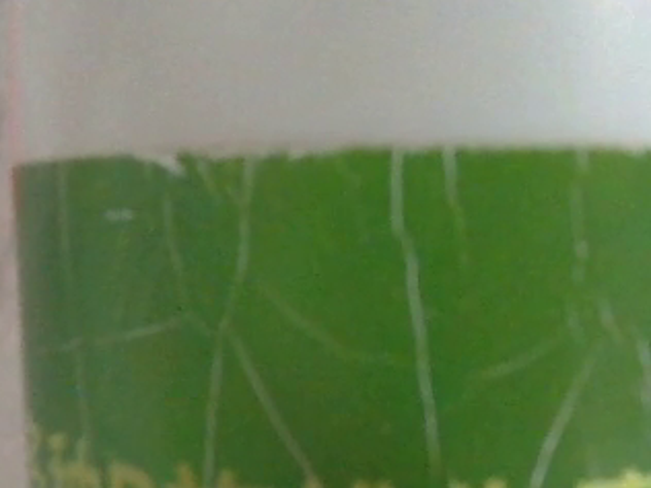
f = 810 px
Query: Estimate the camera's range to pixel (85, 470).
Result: 0.056 m
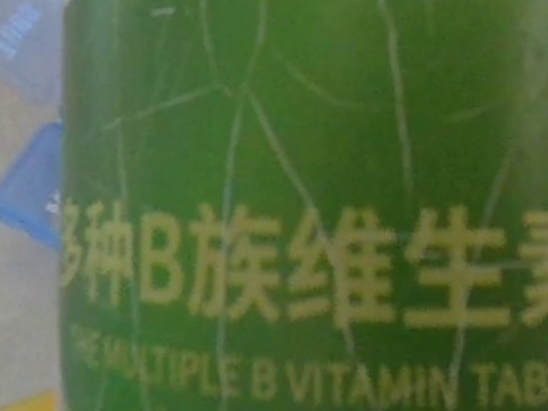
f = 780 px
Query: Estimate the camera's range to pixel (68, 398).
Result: 0.067 m
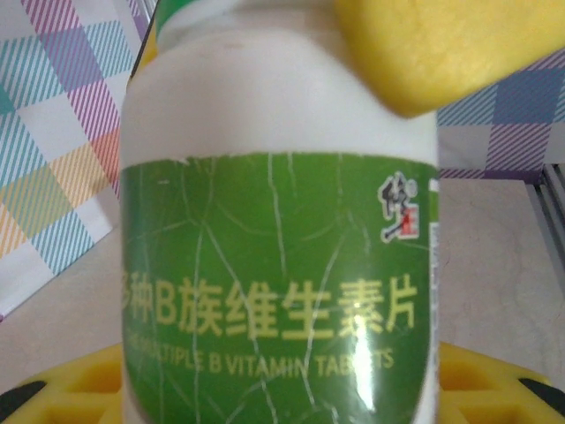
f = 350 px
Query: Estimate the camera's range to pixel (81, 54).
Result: 0.605 m
